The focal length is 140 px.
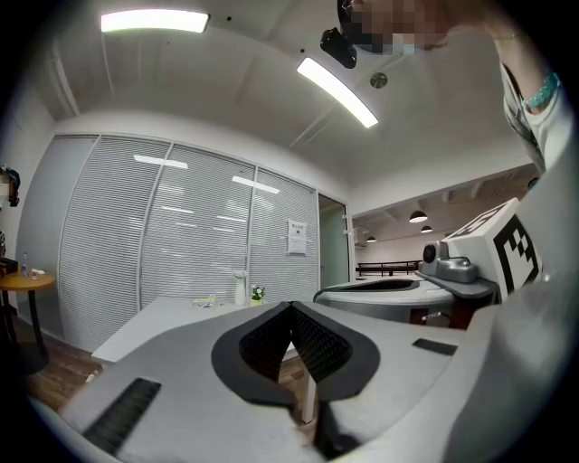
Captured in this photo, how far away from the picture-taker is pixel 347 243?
2699 millimetres

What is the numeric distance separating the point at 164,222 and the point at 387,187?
134.94 inches

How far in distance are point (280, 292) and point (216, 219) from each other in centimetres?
118.9

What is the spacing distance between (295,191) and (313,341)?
7.101 ft

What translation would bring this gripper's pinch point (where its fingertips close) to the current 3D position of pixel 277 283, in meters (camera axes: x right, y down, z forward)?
(-0.175, 0.612, 1.549)

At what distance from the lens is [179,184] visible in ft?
3.930

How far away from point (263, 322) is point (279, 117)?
3.005 meters

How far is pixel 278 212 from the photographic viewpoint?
1.859 metres

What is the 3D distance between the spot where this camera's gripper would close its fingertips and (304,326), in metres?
0.029

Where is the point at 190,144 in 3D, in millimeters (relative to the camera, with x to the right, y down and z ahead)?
(-1218, -1066, 1262)

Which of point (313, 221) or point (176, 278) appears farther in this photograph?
point (313, 221)

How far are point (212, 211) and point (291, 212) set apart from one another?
1083 millimetres

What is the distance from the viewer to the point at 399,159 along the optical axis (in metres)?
2.010

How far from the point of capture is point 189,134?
128.1 cm

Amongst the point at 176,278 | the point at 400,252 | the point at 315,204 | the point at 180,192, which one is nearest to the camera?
the point at 176,278

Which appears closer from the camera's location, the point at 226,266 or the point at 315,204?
the point at 226,266

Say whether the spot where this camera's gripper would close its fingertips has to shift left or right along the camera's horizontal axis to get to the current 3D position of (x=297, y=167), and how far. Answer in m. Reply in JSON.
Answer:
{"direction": "right", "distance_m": 0.109}

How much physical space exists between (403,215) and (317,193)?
10.037 feet

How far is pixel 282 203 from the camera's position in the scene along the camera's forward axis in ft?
6.346

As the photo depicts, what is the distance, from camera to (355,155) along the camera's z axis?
2896 millimetres

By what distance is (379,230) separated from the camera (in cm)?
422.0

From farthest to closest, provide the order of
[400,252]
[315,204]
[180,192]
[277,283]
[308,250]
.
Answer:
1. [400,252]
2. [315,204]
3. [308,250]
4. [277,283]
5. [180,192]

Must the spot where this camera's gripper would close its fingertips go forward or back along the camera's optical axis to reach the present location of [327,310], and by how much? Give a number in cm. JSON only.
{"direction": "back", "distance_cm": 2.1}

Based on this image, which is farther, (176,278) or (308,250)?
(308,250)

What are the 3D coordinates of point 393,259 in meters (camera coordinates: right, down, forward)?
(3.545, 0.958, 3.992)

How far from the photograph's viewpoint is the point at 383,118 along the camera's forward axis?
185.5 cm

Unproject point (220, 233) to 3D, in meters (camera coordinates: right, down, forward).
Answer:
(-0.769, 0.025, 1.392)
